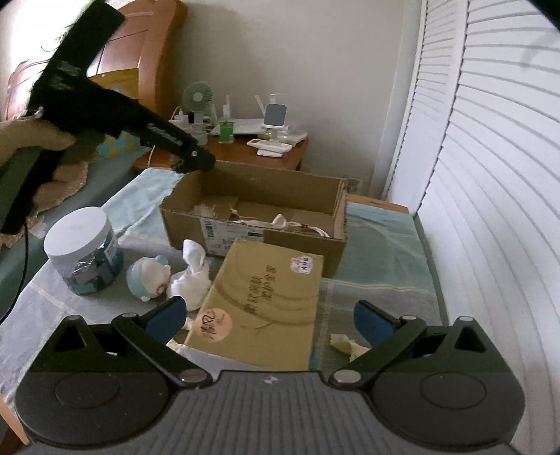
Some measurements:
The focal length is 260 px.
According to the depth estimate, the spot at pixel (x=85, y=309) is 251 millimeters from the camera.
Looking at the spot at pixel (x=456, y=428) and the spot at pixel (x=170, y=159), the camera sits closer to the spot at pixel (x=456, y=428).
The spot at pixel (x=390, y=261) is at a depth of 337 millimeters.
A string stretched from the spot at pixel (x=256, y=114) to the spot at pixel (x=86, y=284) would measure 866 millimeters.
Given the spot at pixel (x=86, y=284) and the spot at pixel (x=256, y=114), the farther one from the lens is the spot at pixel (x=256, y=114).
